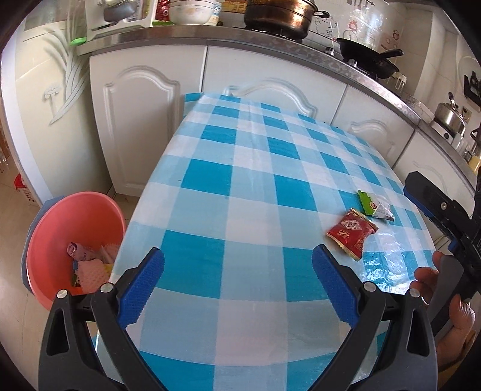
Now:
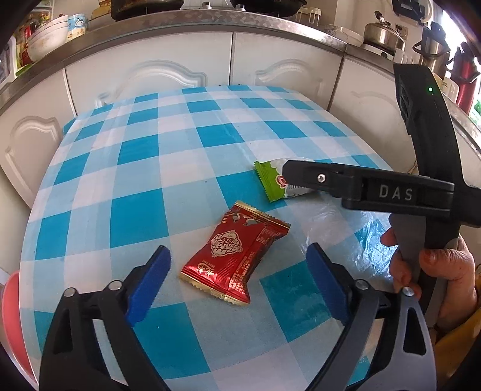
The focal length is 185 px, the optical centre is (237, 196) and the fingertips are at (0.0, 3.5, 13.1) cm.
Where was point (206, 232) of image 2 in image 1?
[336, 218]
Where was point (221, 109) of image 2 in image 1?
[331, 144]
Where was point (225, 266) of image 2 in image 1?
[354, 235]
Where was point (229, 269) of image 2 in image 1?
[356, 236]
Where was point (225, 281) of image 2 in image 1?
[353, 242]
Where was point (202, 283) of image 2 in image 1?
[340, 242]
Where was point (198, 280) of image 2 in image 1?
[337, 239]
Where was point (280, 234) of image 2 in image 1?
[373, 231]
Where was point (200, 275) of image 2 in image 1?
[339, 237]
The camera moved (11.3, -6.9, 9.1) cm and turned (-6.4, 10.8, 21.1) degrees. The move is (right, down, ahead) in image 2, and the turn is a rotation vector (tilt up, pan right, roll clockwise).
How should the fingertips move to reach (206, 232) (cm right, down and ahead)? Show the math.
In image 1: (336, 218)
Lens distortion: too large to triangulate
Estimated depth: about 15.0 cm
Right of the camera = (x - centre x) * depth / focal length = (206 - 237) * 15.0 / 185 = -2.5 cm
Down from the camera = (y - centre y) * depth / focal length = (232 - 196) * 15.0 / 185 = 2.9 cm
Offset = (right, down, depth) - fingertips = (-2.5, 2.9, 15.0) - (0.0, 3.5, 13.1) = (-2.5, -0.6, 1.9) cm
Would closing now pinch that exact spot? no
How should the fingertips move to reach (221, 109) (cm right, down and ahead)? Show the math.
In image 1: (331, 144)
Lens distortion: too large to triangulate
Estimated depth: about 31.0 cm
Right of the camera: about -2.9 cm
Down from the camera: about -16.0 cm
Offset = (right, down, depth) - fingertips = (-2.9, -16.0, 31.0) - (0.0, 3.5, 13.1) = (-2.9, -19.5, 17.9) cm
Would closing now pinch that exact spot? no
